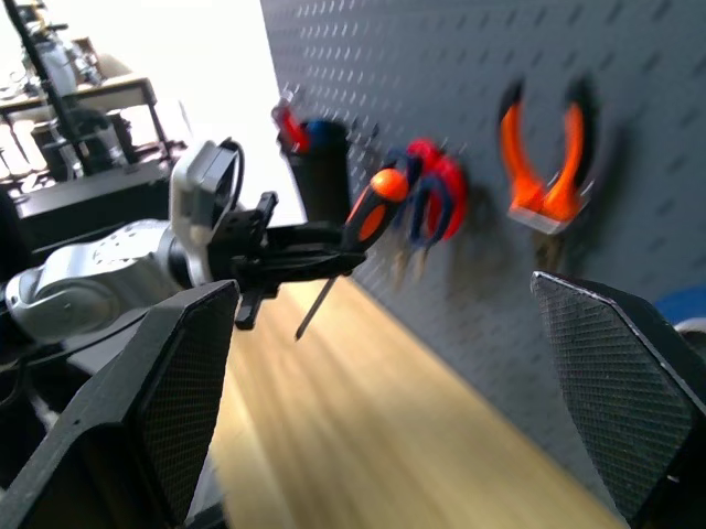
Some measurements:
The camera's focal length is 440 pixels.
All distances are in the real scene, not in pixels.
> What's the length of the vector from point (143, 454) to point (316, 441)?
Around 44.8 centimeters
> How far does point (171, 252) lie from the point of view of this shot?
Around 33.8 centimeters
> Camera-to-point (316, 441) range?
Around 47.4 centimeters
